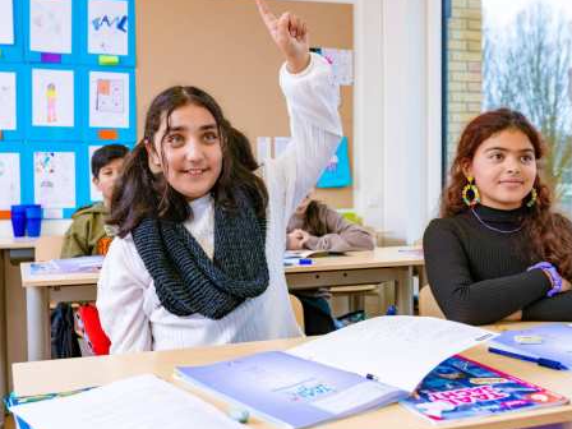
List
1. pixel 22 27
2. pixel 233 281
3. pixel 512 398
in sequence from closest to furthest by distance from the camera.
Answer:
pixel 512 398 → pixel 233 281 → pixel 22 27

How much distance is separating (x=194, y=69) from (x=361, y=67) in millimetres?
1023

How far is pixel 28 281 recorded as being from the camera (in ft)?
7.79

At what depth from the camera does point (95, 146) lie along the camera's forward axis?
152 inches

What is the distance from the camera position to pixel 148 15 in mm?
3922

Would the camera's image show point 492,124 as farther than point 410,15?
No

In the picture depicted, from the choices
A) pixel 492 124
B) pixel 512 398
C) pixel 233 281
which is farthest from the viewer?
pixel 492 124

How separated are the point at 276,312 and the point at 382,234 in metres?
2.78

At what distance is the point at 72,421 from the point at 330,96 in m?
0.99

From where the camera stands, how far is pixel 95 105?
384 centimetres

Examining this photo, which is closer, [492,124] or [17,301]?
[492,124]

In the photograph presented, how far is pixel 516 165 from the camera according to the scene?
180 cm

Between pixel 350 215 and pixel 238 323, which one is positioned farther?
pixel 350 215

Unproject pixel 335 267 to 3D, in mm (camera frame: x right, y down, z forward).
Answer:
(188, 203, 2738)

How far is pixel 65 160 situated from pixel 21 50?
61 cm

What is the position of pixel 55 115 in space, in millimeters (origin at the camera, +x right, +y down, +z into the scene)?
(-1224, -525, 3778)

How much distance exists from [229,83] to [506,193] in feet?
8.39

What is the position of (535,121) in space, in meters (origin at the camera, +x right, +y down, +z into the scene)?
(1.16, -0.43, 3.33)

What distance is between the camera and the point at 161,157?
5.06 ft

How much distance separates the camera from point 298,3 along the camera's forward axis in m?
4.23

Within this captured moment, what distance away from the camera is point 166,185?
1.54 metres

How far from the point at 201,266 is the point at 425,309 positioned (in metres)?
0.78

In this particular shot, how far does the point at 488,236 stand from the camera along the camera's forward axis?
179 centimetres
